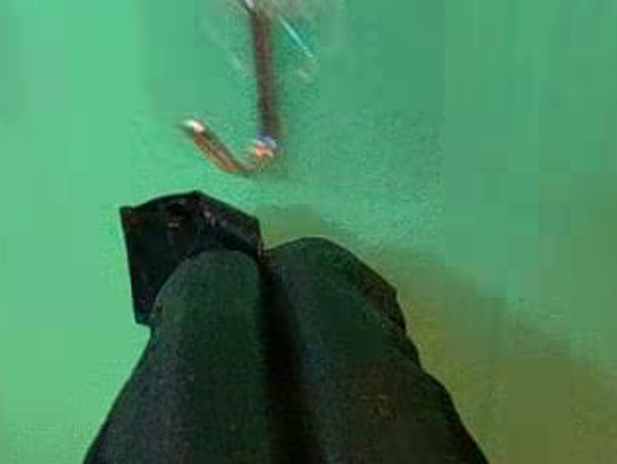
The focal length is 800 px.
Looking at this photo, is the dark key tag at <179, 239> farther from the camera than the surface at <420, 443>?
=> yes
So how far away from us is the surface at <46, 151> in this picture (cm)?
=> 14.6
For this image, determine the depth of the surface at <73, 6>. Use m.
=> 0.127
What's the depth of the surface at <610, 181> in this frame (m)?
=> 0.089
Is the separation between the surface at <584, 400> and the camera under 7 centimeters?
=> no
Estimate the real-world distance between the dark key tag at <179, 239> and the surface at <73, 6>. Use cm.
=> 4.9
